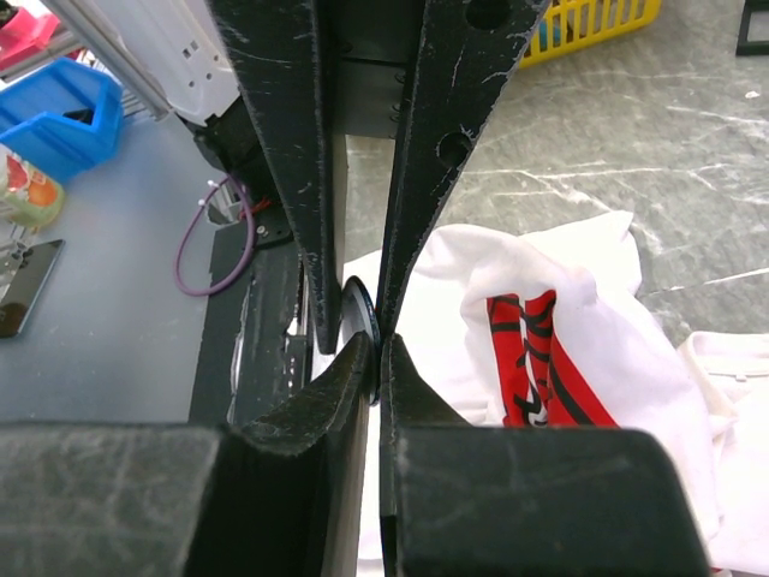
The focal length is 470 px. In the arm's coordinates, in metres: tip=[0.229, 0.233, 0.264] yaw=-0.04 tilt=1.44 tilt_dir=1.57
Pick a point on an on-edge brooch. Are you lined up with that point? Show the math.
On-edge brooch: pixel (357, 301)
Where the gripper would land if lowered vertically: (500, 480)
Gap right in the image ~ -0.002 m
Gap up in the image ~ 0.012 m
Image right, in the arm's axes = (cos(yaw), sin(yaw)) = (cos(-0.04), sin(-0.04)) = (0.999, -0.040)
Image up, in the arm's axes = (-sin(yaw), cos(yaw)) = (0.040, 0.999)
Move = gap right * image right + gap up * image up = -0.002 * (0.999, -0.040) + 0.012 * (0.040, 0.999) = (-0.002, 0.012) m
New position = tip + move = (0.229, 0.233) + (-0.002, 0.012) = (0.227, 0.245) m
Distance to move = sqrt((-0.002)**2 + 0.012**2) = 0.012 m
Lined up (within 0.02 m)? 0.012 < 0.02, so yes
